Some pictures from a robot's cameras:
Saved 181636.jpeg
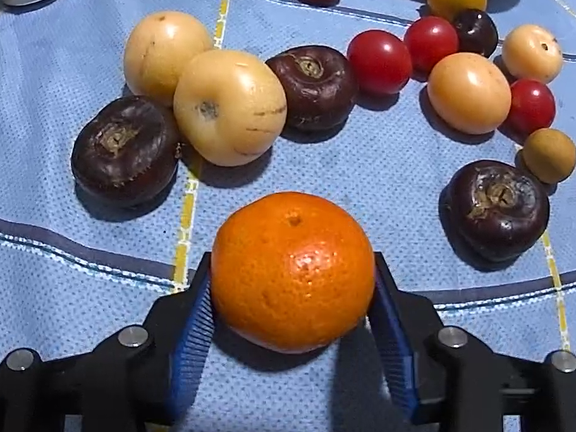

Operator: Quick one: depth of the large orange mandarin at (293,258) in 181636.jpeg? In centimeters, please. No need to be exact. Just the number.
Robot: 9
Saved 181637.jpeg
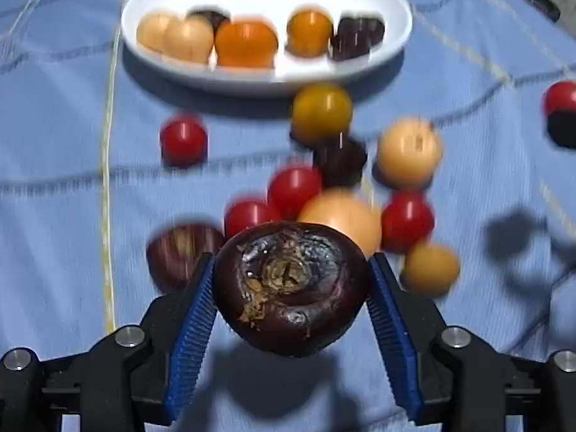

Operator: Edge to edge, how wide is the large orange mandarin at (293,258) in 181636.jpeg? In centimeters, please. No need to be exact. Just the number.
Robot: 4
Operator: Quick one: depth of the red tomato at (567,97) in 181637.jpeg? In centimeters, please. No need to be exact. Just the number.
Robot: 14
